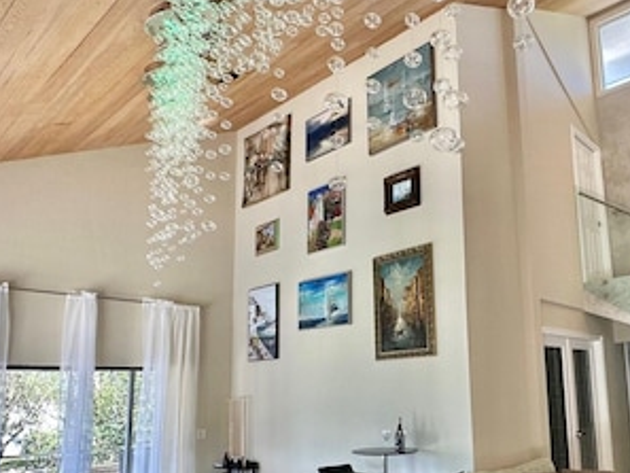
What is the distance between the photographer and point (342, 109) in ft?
22.1

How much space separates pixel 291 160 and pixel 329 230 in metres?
1.39

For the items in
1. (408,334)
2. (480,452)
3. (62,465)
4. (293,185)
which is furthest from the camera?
(293,185)

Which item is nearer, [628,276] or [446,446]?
[446,446]

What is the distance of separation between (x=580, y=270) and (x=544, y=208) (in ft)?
3.37

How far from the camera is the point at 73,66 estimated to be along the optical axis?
16.4 feet

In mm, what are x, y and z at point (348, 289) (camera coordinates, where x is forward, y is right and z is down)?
(6114, 441, 637)

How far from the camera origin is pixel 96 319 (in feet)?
22.5

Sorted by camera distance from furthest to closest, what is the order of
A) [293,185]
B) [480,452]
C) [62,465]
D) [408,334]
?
[293,185], [62,465], [408,334], [480,452]

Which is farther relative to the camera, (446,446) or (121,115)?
(121,115)

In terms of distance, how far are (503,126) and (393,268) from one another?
1.88m

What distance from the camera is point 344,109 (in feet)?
22.0

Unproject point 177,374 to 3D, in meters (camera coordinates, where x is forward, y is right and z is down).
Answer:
(7.20, -1.69, 1.83)

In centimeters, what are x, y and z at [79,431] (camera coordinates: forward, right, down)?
(638, -254, 224)

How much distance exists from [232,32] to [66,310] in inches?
152

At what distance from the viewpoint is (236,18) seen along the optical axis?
450cm

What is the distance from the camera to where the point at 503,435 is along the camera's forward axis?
4581 millimetres

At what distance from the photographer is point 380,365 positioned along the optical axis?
5.50 meters

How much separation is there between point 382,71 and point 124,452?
5.52 m

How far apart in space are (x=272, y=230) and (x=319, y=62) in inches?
88.9

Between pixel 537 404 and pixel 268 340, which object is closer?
pixel 537 404

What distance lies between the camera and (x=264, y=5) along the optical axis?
441cm
